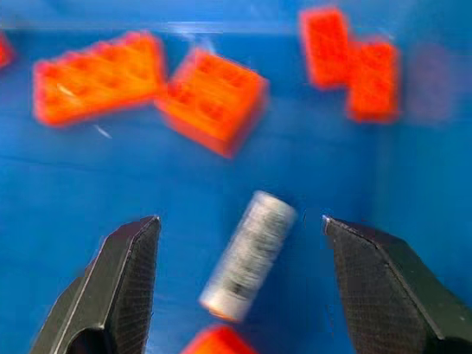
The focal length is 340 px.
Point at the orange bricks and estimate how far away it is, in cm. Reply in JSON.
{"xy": [213, 99], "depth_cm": 15.4}
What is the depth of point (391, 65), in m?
0.150
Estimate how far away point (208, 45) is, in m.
0.182
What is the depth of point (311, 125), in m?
0.159
